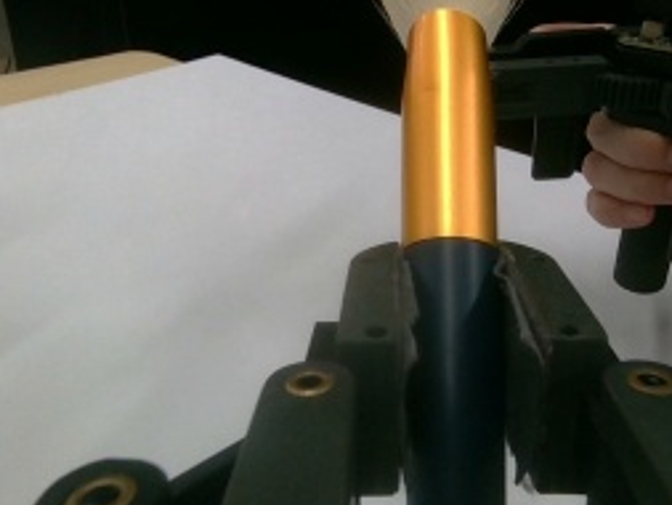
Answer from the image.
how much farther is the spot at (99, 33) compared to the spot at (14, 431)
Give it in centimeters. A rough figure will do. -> 116 centimetres.
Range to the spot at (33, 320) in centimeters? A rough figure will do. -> 26 centimetres.
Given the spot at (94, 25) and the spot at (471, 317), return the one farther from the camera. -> The spot at (94, 25).
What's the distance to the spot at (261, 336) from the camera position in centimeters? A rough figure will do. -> 27 centimetres.
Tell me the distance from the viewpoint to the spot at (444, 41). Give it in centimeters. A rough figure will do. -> 9 centimetres.
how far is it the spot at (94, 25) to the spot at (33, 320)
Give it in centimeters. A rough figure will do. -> 128 centimetres.
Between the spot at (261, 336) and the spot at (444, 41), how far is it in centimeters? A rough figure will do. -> 20 centimetres.
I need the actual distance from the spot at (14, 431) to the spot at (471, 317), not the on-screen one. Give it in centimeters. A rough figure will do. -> 19 centimetres.
